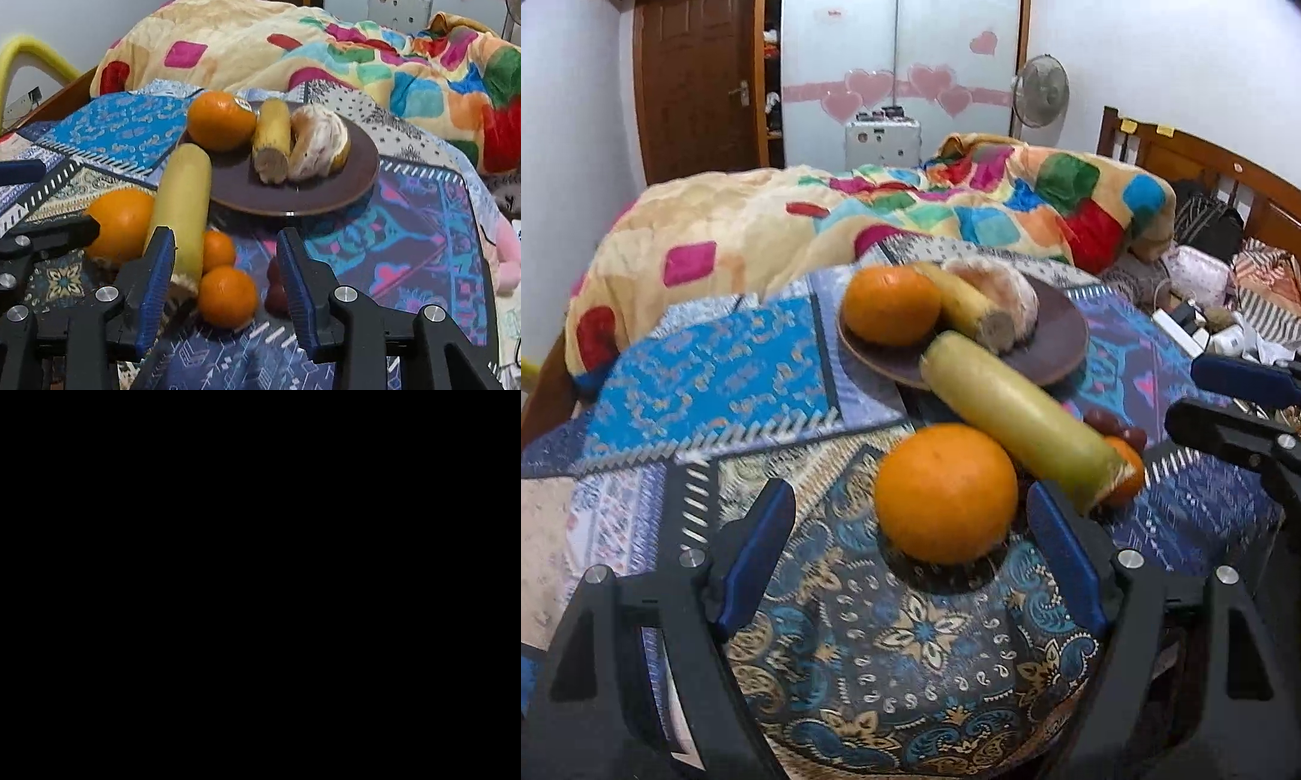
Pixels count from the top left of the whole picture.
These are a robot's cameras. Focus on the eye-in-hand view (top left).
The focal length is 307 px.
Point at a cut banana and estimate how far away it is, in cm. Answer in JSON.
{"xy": [272, 141], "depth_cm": 25.6}
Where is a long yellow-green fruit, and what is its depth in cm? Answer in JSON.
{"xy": [183, 201], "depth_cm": 18.4}
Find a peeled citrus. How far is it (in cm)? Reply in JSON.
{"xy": [322, 141], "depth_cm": 25.1}
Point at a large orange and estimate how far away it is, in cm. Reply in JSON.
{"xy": [121, 225], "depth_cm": 18.3}
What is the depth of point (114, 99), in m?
0.438
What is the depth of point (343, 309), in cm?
6.9
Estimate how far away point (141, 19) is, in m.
1.845
